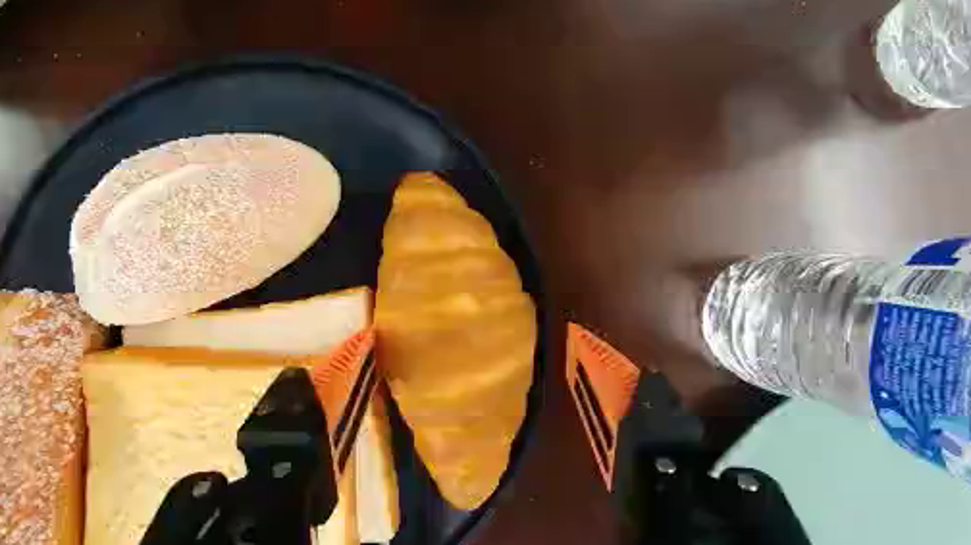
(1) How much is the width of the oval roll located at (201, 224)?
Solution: 6.3 cm
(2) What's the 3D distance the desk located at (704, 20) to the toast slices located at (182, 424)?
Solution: 29.9 cm
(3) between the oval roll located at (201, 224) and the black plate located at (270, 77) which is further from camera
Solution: the black plate
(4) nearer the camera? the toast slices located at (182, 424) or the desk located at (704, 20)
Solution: the toast slices
